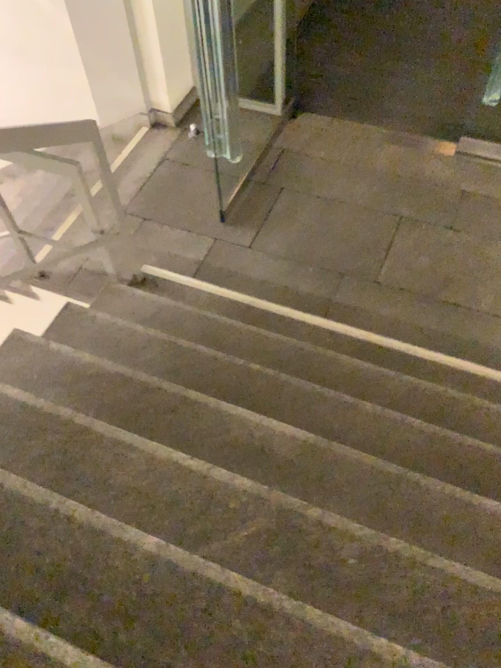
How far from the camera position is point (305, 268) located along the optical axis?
128 inches

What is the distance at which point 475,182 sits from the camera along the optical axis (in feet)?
12.0

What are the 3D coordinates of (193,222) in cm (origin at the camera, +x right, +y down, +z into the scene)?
(-35, -66, 350)

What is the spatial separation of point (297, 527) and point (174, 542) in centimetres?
35

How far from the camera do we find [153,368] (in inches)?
89.0

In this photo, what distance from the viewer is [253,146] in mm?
3936

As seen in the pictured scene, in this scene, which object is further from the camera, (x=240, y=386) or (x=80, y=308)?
(x=80, y=308)

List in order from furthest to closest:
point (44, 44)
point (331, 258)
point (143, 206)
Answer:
point (44, 44)
point (143, 206)
point (331, 258)

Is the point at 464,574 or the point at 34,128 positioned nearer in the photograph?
the point at 464,574

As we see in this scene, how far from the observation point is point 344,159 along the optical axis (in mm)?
3824

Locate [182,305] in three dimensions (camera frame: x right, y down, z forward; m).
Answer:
(-0.34, -0.11, 2.84)

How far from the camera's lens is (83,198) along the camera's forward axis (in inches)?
98.6

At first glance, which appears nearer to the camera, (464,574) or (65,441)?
(464,574)

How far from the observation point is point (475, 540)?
1.71 m

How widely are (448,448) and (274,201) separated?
2.06m

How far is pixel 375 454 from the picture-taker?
2008 millimetres

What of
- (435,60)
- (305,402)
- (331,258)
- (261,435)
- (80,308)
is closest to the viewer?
(261,435)

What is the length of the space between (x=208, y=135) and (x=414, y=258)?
59.1 inches

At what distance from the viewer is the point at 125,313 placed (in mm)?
2672

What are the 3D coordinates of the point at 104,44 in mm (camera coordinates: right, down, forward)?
(-950, -1853, 3656)

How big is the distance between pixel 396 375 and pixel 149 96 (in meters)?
2.65

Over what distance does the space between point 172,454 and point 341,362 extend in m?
1.08

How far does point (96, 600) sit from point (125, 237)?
7.79ft
